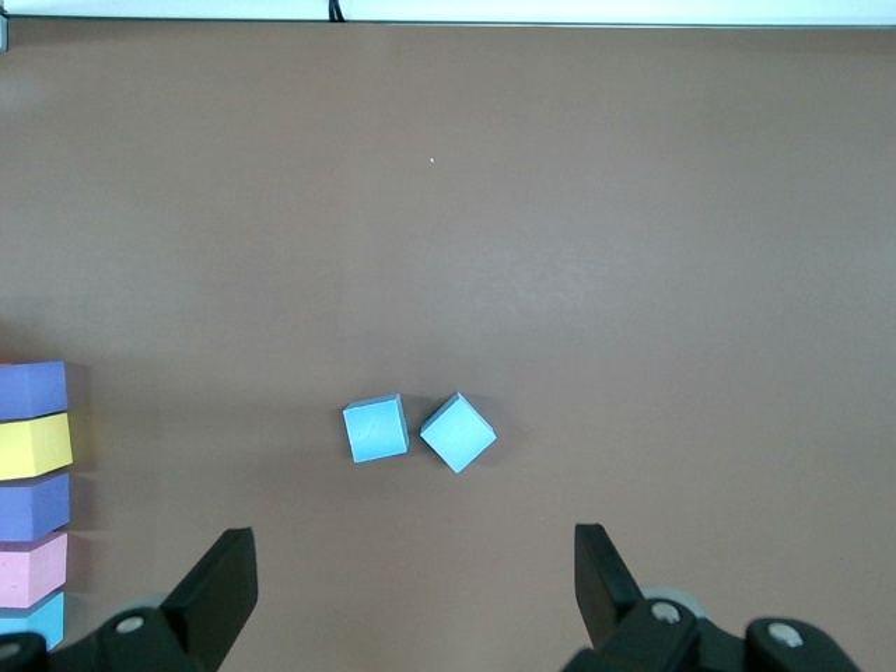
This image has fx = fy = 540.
**How far should the jaws open to grab the blue block at (458, 433)?**
64 mm

**distance the blue block at (458, 433) and the pink block at (32, 566)**
495 mm

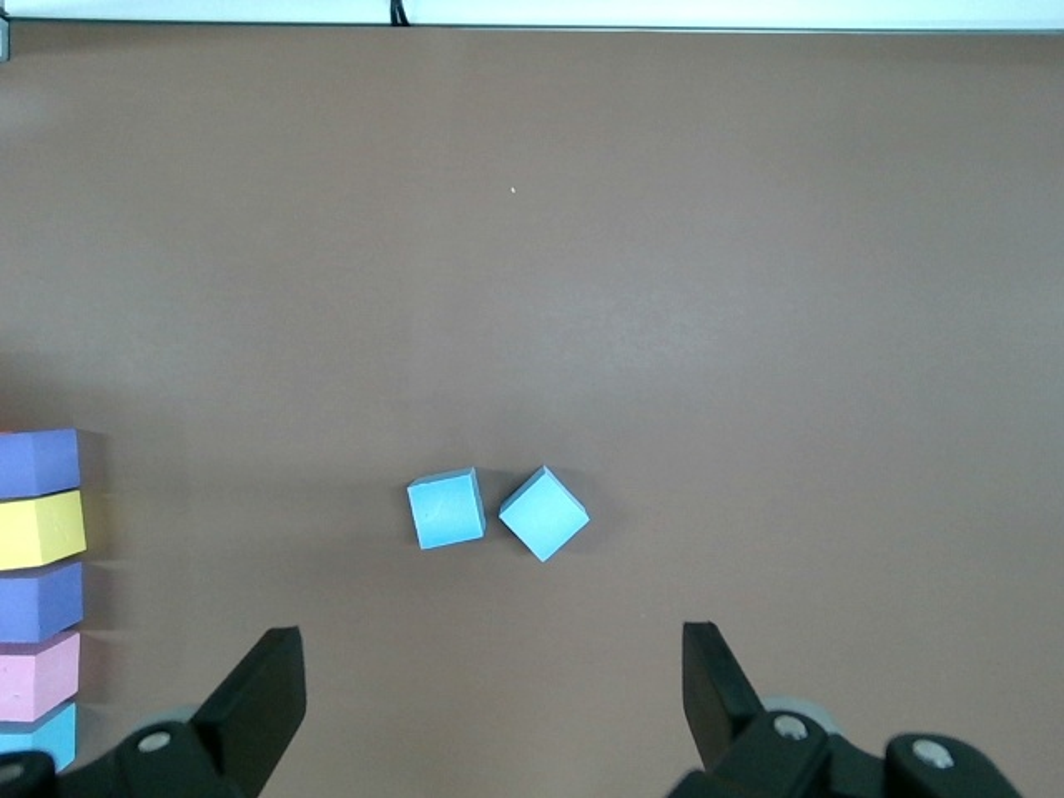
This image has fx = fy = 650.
**distance the pink block at (39, 672) and the purple block at (42, 599)**
67 mm

